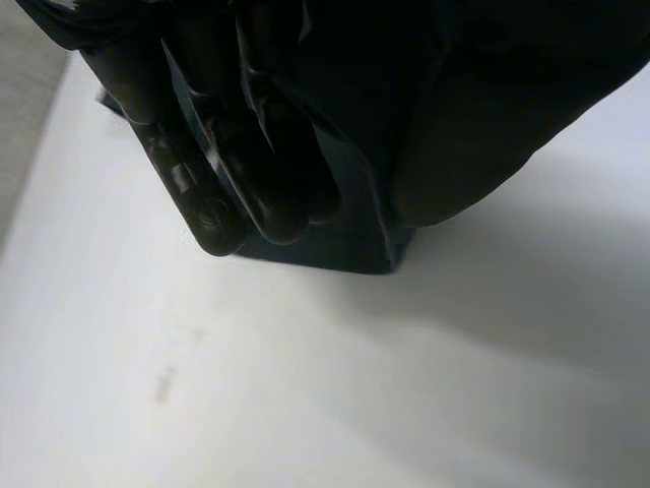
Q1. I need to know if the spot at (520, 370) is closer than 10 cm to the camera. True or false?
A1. False

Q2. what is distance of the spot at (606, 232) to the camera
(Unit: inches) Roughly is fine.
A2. 10

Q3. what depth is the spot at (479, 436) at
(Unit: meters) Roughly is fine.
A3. 0.24

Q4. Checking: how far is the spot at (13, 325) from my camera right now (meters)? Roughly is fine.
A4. 0.51

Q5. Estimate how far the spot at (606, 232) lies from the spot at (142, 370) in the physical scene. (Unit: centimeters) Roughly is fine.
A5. 41

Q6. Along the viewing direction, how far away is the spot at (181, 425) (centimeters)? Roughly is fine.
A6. 36

